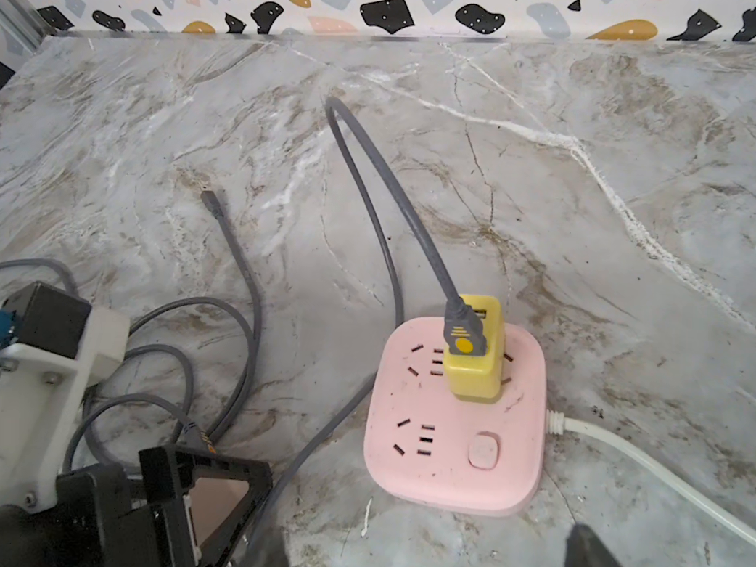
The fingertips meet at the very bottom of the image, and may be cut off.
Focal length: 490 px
<question>am I lined up on the pink power strip to within 0.05m
True or false?</question>
<answer>false</answer>
<question>What is the remaining forward travel for the fingers to reach the pink power strip?</question>
<answer>The pink power strip lies ahead of the gripper tips, along the gripper axis, by 0.129m.</answer>
